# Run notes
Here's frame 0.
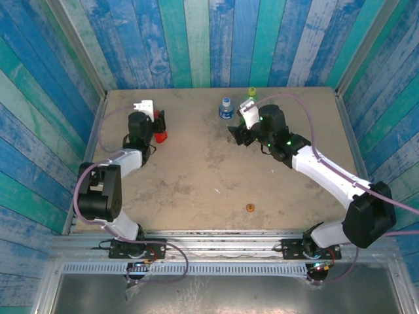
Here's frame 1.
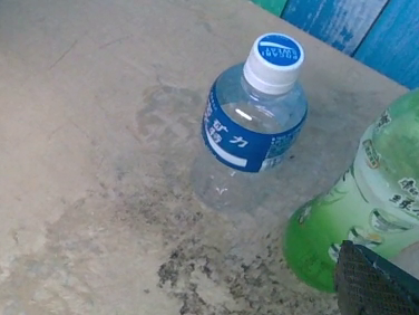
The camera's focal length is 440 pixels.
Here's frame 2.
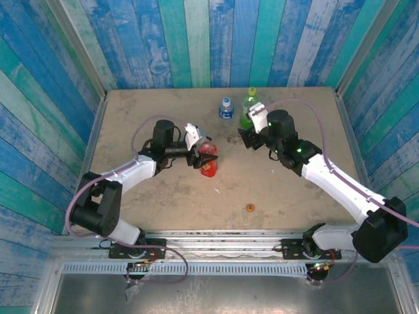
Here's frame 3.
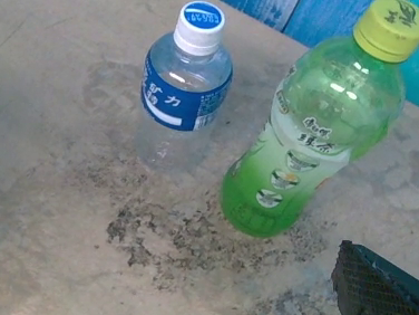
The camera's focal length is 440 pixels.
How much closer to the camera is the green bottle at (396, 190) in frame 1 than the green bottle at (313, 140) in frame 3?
36 mm
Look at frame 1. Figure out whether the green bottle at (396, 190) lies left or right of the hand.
Right
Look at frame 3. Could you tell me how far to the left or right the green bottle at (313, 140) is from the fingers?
Right: 89 mm
